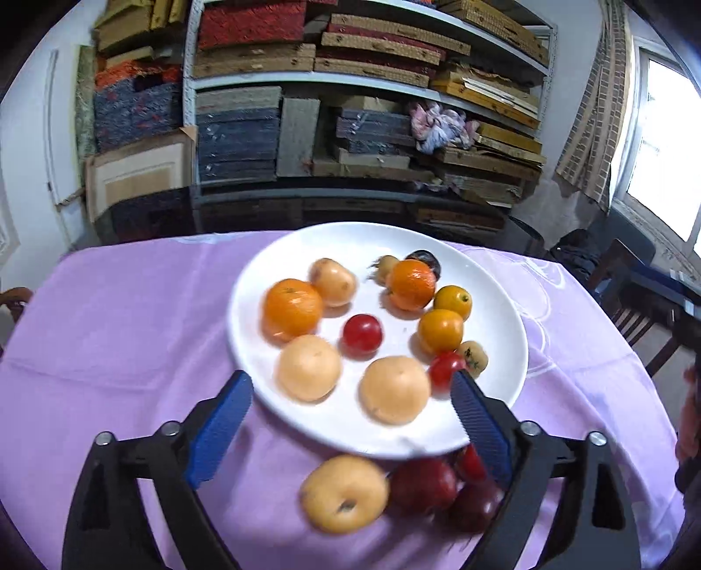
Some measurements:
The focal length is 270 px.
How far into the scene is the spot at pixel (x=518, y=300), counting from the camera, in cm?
30.7 cm
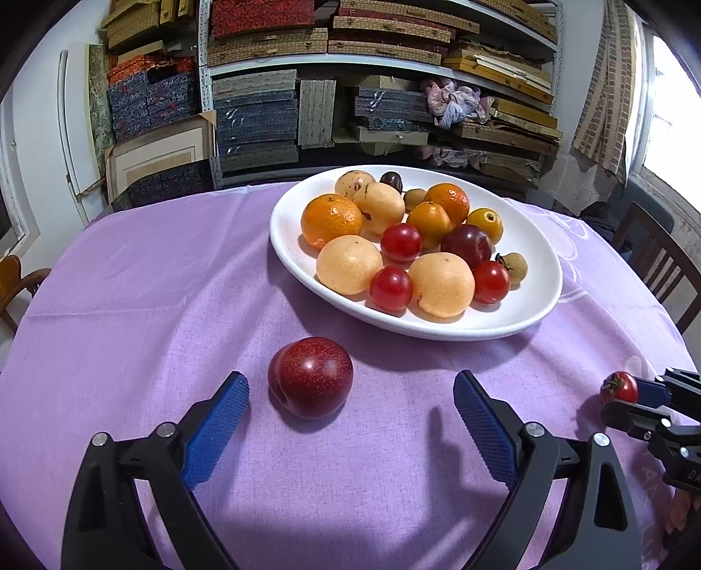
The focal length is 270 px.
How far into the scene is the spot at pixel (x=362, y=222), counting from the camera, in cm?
23.0 cm
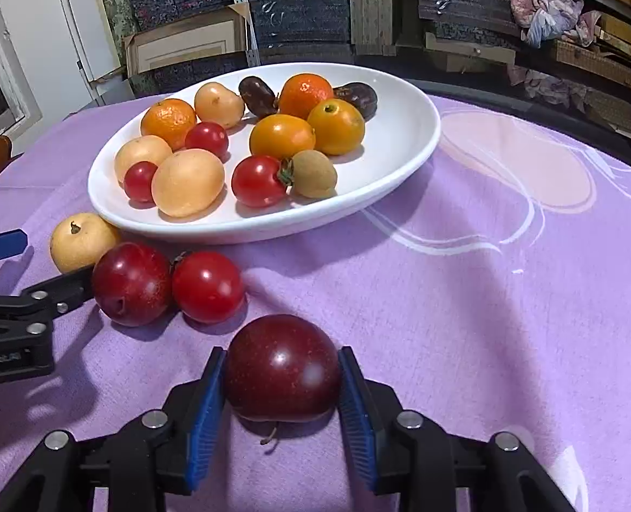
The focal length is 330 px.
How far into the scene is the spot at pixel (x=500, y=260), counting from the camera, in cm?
14.5 cm
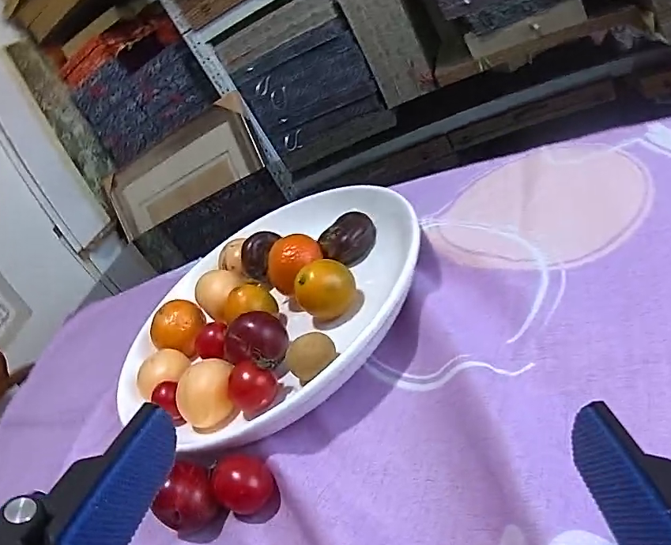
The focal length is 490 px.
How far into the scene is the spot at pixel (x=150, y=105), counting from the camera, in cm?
159.3 cm
